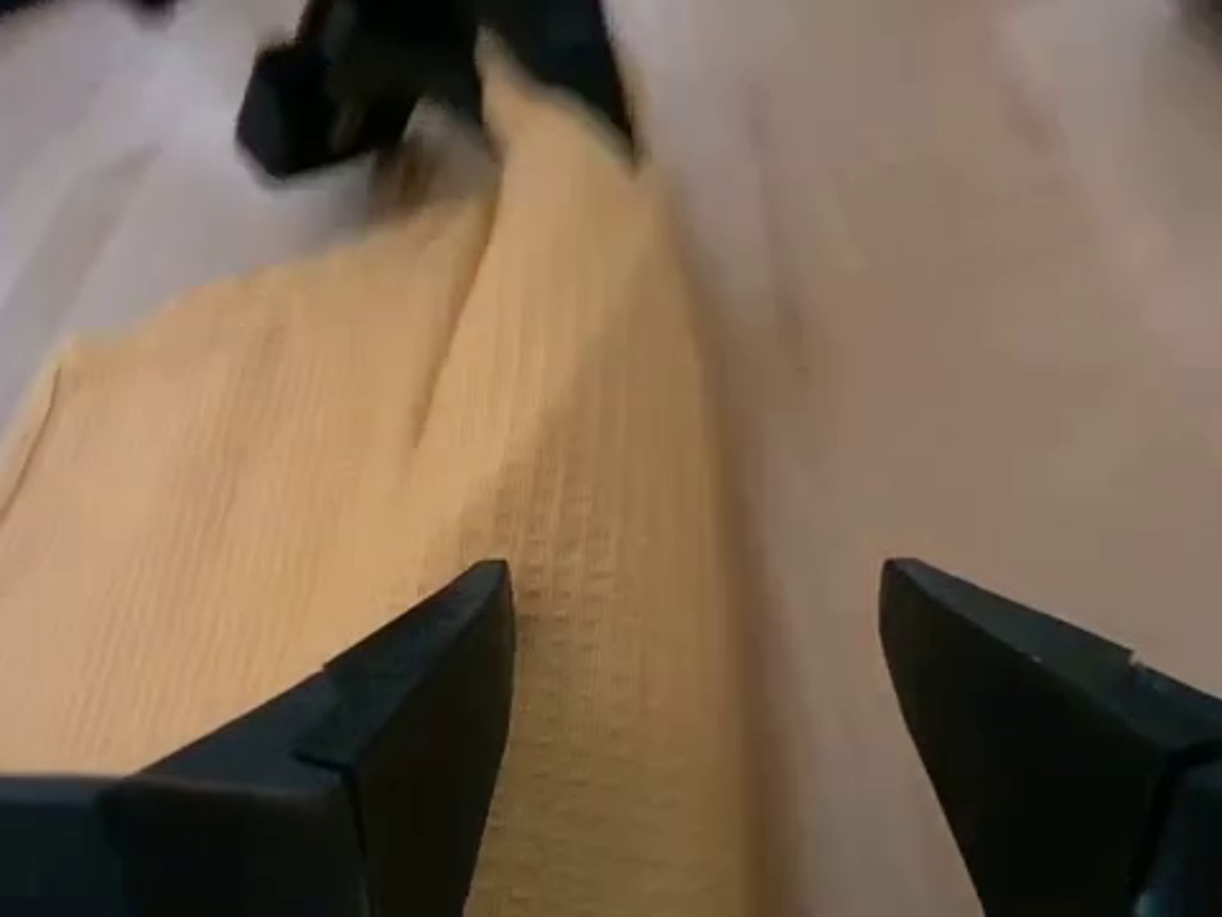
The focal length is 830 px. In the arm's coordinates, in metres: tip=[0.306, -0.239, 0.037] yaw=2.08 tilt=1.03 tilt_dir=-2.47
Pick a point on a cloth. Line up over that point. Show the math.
Cloth: at (403, 408)
Where the gripper would land: (736, 711)
Gap right in the image ≈ -0.080 m
Gap up in the image ≈ 0.092 m
Image right, in the arm's axes = (cos(yaw), sin(yaw)) = (cos(2.08), sin(2.08)) = (-0.487, 0.873)
Image up, in the arm's axes = (-sin(yaw), cos(yaw)) = (-0.873, -0.487)
Move = gap right * image right + gap up * image up = -0.080 * (-0.487, 0.873) + 0.092 * (-0.873, -0.487) = (-0.041, -0.115) m
Goal = tip + move = (0.306, -0.239) + (-0.041, -0.115) = (0.265, -0.354) m
Length of the move = sqrt((-0.041)^2 + (-0.115)^2) = 0.122 m
Lined up already (within 0.02 m)? 0.122 >= 0.02, so no
